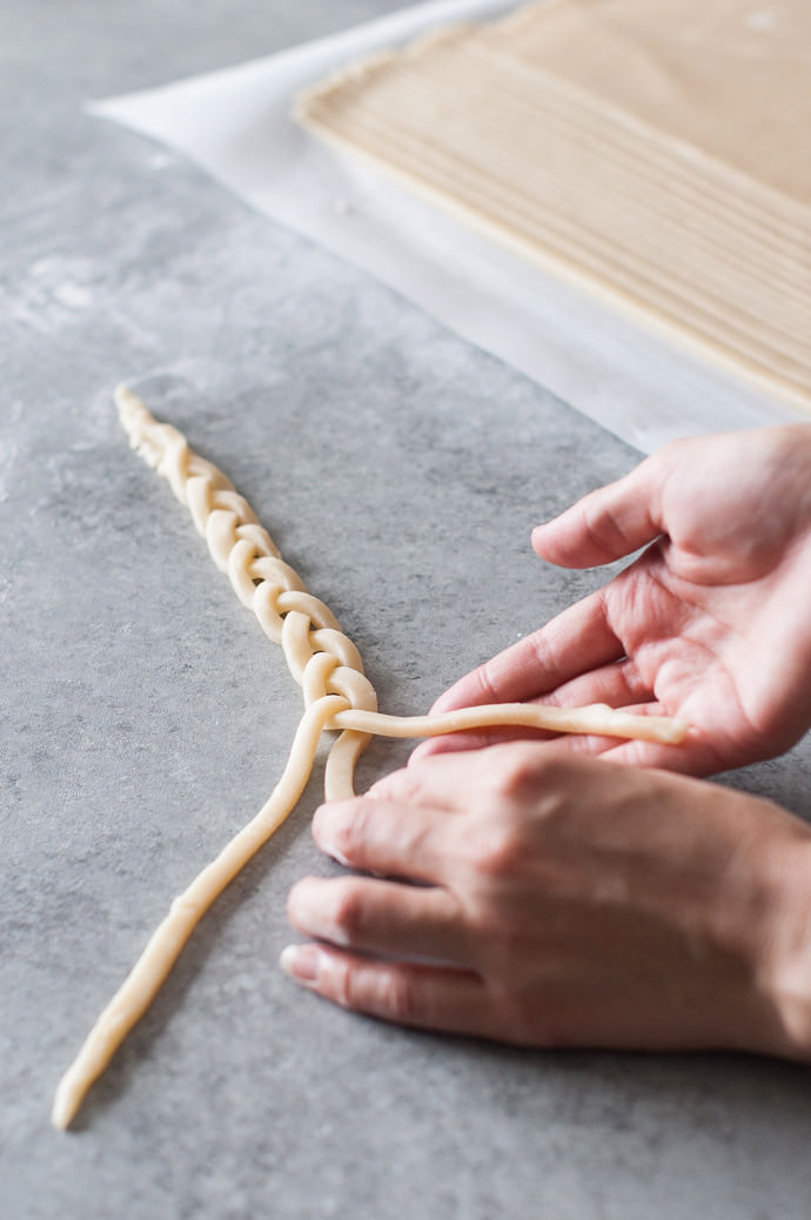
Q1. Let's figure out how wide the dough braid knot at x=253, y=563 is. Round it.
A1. Approximately 2 centimeters.

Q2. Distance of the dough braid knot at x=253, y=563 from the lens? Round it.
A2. Close to 51 centimeters.

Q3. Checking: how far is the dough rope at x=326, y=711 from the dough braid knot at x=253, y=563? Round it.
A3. Somewhere around 7 centimeters.

